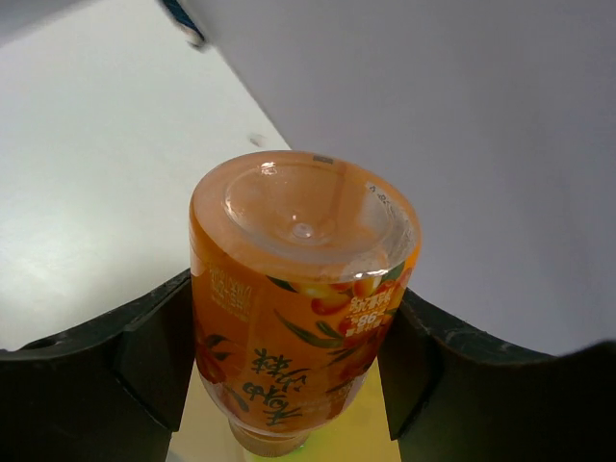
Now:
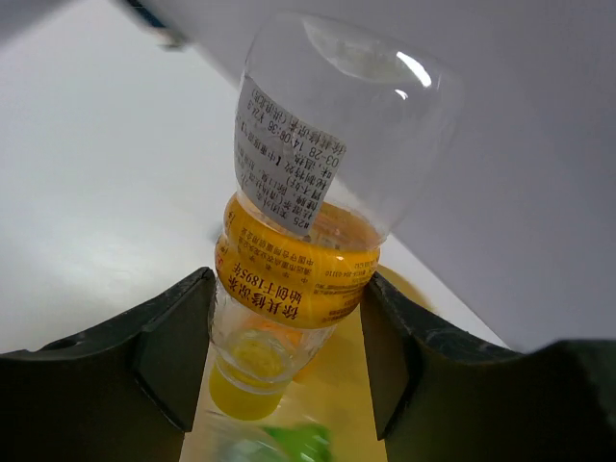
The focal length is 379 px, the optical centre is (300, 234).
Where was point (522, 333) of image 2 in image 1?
hidden
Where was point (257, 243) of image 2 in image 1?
moved
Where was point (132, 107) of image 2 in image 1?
[157, 93]
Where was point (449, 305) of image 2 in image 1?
hidden
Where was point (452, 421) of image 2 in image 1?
on the gripper
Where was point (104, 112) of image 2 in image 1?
[132, 93]
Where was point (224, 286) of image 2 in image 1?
moved
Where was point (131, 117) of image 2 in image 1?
[154, 103]
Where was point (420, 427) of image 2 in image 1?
on the gripper
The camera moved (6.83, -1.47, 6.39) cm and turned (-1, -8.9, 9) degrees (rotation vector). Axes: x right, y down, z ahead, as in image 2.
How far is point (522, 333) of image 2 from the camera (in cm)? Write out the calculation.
Match in image 1: hidden, so can't triangulate
Depth by eye ≈ 78.9 cm
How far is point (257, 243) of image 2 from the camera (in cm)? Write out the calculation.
Match in image 1: it moved, so can't triangulate
Depth by eye ≈ 11.4 cm
